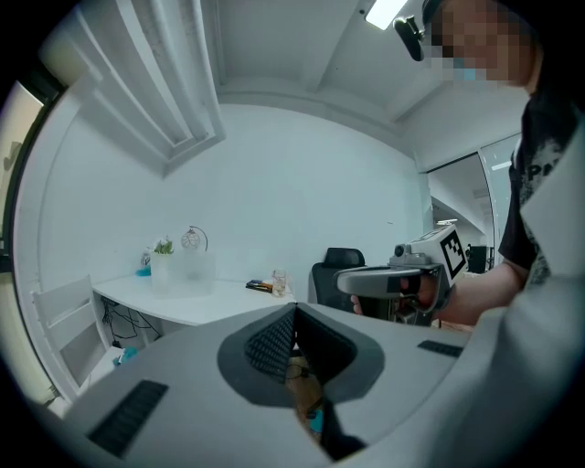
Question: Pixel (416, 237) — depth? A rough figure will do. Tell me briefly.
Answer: 1431mm from the camera.

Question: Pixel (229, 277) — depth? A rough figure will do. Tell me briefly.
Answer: 1005mm from the camera.

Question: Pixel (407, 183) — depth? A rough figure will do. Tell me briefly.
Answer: 1459mm from the camera.

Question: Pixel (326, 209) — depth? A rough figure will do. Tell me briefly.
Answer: 1195mm from the camera.

